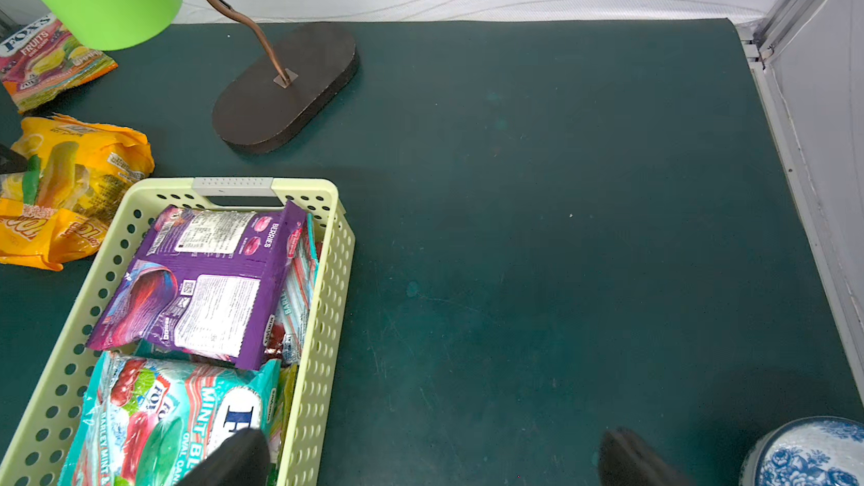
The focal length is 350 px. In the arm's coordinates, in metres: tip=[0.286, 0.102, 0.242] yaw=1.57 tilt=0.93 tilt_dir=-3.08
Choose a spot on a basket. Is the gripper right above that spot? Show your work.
Basket: pixel (39, 452)
Spot straight below the gripper: (450, 441)
Gap right in the image ≈ -0.311 m
Gap up in the image ≈ -0.008 m
Image right, in the arm's axes = (cos(yaw), sin(yaw)) = (cos(1.57), sin(1.57)) = (0.001, 1.000)
Image up, in the arm's axes = (-sin(yaw), cos(yaw)) = (-1.000, 0.001)
Move = gap right × image right + gap up × image up = -0.311 × (0.001, 1.000) + (-0.008) × (-1.000, 0.001) = (0.008, -0.311) m
Goal = tip + move = (0.286, 0.102) + (0.008, -0.311) = (0.294, -0.209) m
Length of the move = √(0.008² + (-0.311)²) = 0.311 m
Lined up (within 0.02 m)? 0.311 ≥ 0.02, so no
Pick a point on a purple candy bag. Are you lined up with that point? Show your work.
Purple candy bag: pixel (197, 294)
Spot straight below the gripper: (450, 441)
Gap right in the image ≈ -0.214 m
Gap up in the image ≈ 0.104 m
Image right, in the arm's axes = (cos(yaw), sin(yaw)) = (cos(1.57), sin(1.57)) = (0.001, 1.000)
Image up, in the arm's axes = (-sin(yaw), cos(yaw)) = (-1.000, 0.001)
Move = gap right × image right + gap up × image up = -0.214 × (0.001, 1.000) + 0.104 × (-1.000, 0.001) = (-0.104, -0.214) m
Goal = tip + move = (0.286, 0.102) + (-0.104, -0.214) = (0.182, -0.112) m
Length of the move = √((-0.104)² + (-0.214)²) = 0.238 m
Lined up (within 0.02 m)? 0.238 ≥ 0.02, so no
